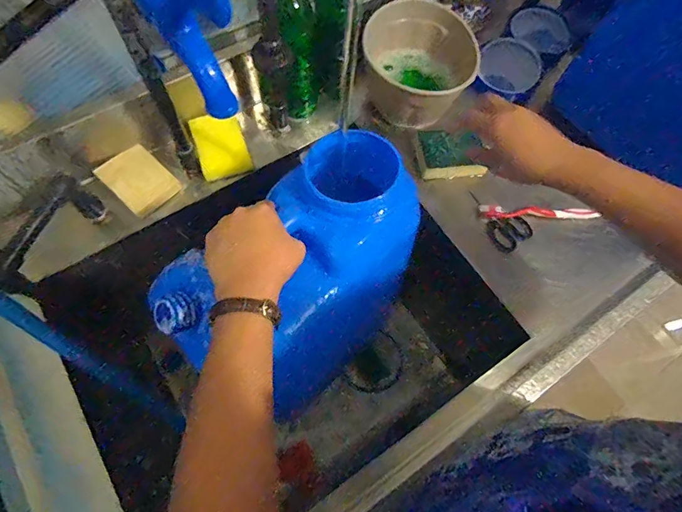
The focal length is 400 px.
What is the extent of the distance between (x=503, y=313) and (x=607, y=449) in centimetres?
28.5

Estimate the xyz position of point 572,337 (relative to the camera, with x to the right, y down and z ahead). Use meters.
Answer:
(0.308, 0.108, 0.529)

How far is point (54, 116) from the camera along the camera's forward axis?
20.48 inches

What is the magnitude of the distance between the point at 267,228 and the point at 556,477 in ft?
0.979

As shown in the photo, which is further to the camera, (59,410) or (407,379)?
(59,410)

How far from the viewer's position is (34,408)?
514mm

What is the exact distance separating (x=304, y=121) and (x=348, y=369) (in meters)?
0.405

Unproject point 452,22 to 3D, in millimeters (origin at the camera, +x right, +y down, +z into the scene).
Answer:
(174, -364, 622)

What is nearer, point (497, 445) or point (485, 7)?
point (497, 445)

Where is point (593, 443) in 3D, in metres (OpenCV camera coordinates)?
(0.176, 0.130, 0.277)

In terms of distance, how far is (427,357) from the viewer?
50.0cm

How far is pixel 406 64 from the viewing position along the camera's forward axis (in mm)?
666

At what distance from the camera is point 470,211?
1.968 feet

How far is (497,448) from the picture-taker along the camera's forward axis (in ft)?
1.192

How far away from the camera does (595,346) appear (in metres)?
0.527

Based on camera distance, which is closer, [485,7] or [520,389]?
[520,389]

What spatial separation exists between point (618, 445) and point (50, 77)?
715 millimetres

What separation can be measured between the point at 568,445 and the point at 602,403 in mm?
1370

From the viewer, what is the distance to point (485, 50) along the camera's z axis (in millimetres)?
683

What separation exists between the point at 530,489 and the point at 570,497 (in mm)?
30

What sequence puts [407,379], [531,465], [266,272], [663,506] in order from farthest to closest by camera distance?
1. [407,379]
2. [266,272]
3. [531,465]
4. [663,506]

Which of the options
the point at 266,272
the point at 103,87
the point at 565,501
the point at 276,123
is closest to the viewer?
the point at 565,501

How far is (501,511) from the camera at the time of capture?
26.7 centimetres
